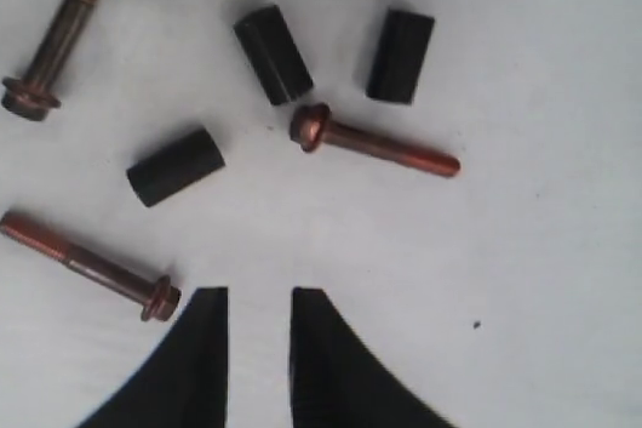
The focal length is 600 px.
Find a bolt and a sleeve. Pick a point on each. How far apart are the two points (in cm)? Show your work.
Bolt: pixel (91, 264), depth ≈ 24.0 cm
Sleeve: pixel (176, 165), depth ≈ 22.7 cm
Offset across the image ≈ 5.3 cm
Depth offset = 24.0 − 22.7 = 1.3 cm
Distance = √(offset across the image² + depth offset²) = √(5.3² + 1.3²) = 5.5 cm
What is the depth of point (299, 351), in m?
0.102
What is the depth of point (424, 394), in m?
0.292
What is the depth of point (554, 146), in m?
0.274
